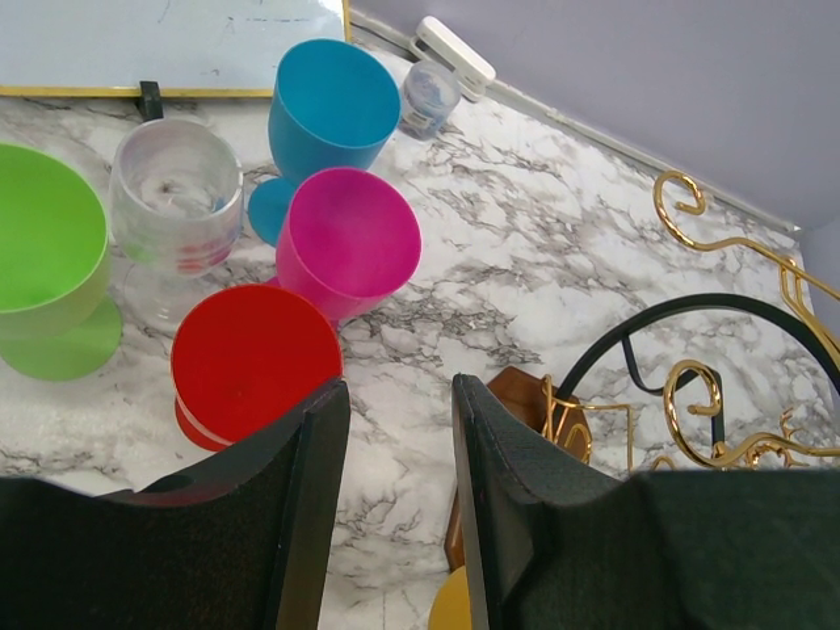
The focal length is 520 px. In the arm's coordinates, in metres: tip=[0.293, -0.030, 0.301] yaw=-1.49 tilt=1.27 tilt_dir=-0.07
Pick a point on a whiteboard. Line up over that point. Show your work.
Whiteboard: pixel (62, 46)
Where the gripper would land: (246, 466)
Offset right in the picture ≈ -0.172 m
Offset up in the picture ≈ 0.289 m
Picture right, in the arm's axes = (cos(yaw), sin(yaw)) = (cos(-1.49), sin(-1.49)) = (0.081, -0.997)
Picture up, in the arm's axes = (-sin(yaw), cos(yaw)) = (0.997, 0.081)
Move = offset right × picture right + offset up × picture up = -0.172 × (0.081, -0.997) + 0.289 × (0.997, 0.081) = (0.274, 0.195) m
Target = tip + move = (0.293, -0.030) + (0.274, 0.195) = (0.567, 0.165) m
Length of the move = √(0.274² + 0.195²) = 0.336 m
Lined up to begin with (within 0.02 m)? 0.336 ≥ 0.02, so no
